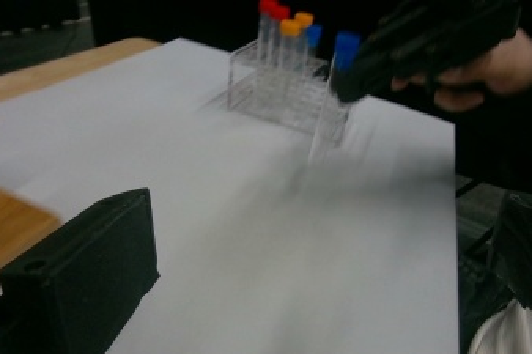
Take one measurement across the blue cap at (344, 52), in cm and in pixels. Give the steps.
Actual size ~ 2.8 cm
Opposite edges: (340, 70), (350, 32)
Size in pixels = sqrt((350 - 340)**2 + (70 - 32)**2) = 39 px
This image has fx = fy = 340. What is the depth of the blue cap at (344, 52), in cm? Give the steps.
Distance = focal length * actual size / size in pixels = 340 * 2.8 / 39 = 24.4 cm
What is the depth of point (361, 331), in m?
0.235
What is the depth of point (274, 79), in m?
0.413
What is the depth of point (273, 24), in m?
0.396
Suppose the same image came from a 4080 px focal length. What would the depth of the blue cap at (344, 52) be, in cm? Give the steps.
Distance = focal length * actual size / size in pixels = 4080 * 2.8 / 39 = 292.9 cm
